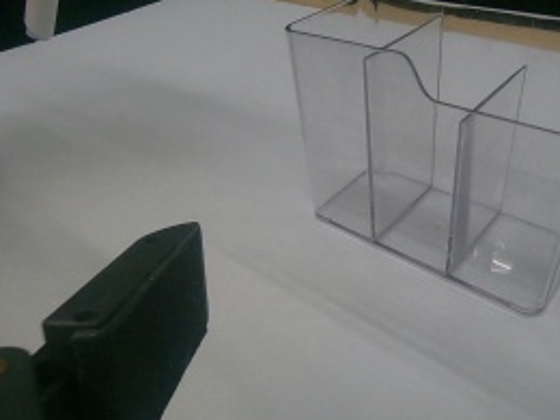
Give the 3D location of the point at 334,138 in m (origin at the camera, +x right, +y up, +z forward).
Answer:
(0.025, 0.032, 0.210)

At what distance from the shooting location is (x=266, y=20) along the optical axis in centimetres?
56.3

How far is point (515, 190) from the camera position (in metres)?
0.15

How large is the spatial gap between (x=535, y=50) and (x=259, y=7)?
0.49 m

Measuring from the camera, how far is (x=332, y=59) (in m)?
0.18

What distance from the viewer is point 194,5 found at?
646 millimetres

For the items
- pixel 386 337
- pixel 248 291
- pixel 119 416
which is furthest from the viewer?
pixel 248 291

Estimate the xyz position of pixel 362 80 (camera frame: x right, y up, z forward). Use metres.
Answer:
(0.032, 0.050, 0.178)

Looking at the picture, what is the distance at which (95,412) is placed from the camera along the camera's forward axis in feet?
0.21

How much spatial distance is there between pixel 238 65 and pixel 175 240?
15.53 inches

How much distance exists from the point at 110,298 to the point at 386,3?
20.2cm

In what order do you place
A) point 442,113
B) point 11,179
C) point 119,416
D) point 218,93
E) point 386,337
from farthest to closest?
point 218,93
point 11,179
point 386,337
point 442,113
point 119,416

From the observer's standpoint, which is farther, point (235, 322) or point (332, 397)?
point (235, 322)

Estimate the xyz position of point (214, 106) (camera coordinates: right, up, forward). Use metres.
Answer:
(-0.051, 0.083, 0.386)

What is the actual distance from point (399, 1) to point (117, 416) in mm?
213

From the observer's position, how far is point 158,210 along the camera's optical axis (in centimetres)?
28.3

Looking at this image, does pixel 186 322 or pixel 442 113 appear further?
pixel 442 113

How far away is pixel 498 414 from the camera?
0.16 m

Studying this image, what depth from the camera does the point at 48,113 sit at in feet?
1.35

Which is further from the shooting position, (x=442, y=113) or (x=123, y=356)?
(x=442, y=113)

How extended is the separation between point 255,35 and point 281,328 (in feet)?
1.33

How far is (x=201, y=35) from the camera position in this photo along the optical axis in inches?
21.28
